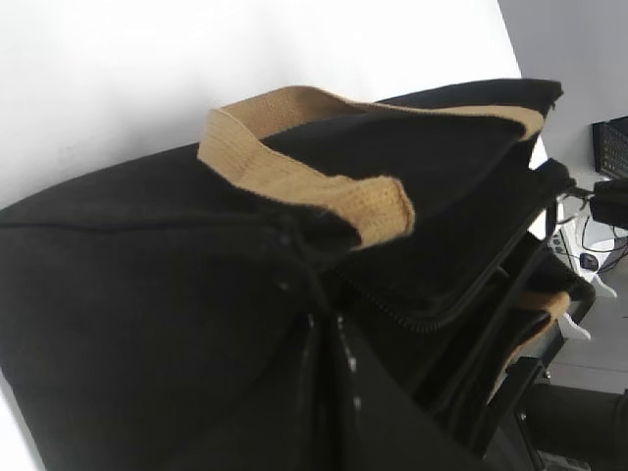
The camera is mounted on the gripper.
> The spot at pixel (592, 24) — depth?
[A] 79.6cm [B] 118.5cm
A
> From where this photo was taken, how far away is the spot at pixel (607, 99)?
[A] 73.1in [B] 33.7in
B
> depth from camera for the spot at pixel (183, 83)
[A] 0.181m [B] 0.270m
B
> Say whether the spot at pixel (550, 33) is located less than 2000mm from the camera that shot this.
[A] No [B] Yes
B
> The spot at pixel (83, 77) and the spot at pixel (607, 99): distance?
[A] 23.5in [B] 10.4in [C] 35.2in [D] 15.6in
C
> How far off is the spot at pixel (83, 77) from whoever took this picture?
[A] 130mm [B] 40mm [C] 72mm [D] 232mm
D
